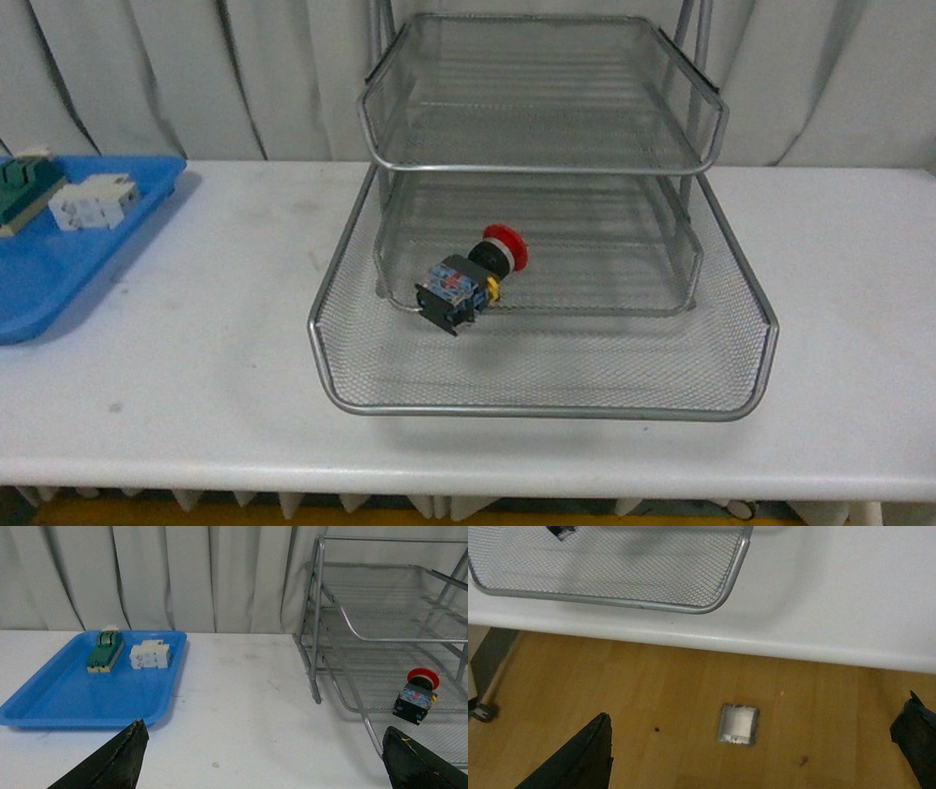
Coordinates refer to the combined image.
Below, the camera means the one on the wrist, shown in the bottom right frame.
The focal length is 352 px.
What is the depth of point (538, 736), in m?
1.177
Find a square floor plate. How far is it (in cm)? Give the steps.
Pixel: (739, 724)
Edges: (735, 743), (740, 706)
Apparent span = √((740 - 735)² + (743 - 706)²) = 37 px
Actual span ≈ 11.6 cm
Depth = focal length × actual span / apparent span = 352 × 11.6 / 37 = 110.4 cm
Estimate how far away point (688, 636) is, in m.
0.349
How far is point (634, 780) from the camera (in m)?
1.042
